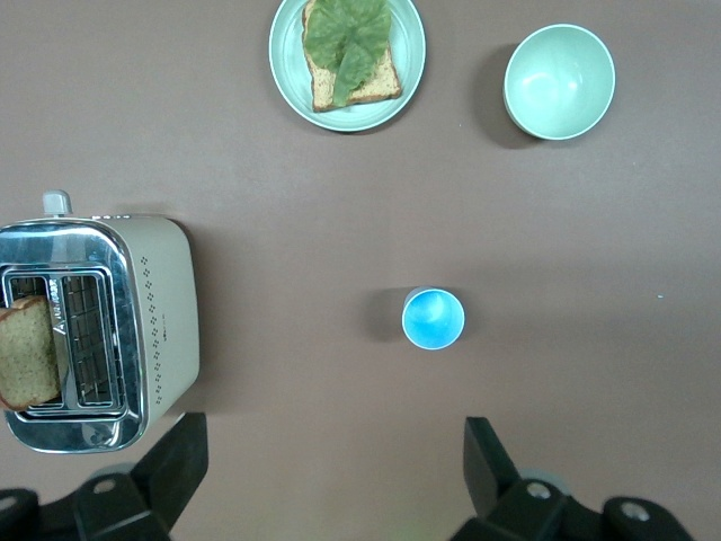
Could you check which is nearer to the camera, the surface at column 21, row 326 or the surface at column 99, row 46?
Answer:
the surface at column 21, row 326
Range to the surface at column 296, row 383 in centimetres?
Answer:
63.9 cm
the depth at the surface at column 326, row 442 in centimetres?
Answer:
65.3 cm
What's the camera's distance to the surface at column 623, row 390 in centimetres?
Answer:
64.2 cm
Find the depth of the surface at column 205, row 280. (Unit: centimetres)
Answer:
61.6 cm
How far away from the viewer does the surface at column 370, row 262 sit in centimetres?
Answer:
61.3 cm
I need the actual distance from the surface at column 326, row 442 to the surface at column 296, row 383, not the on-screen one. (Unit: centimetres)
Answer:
10.1 cm
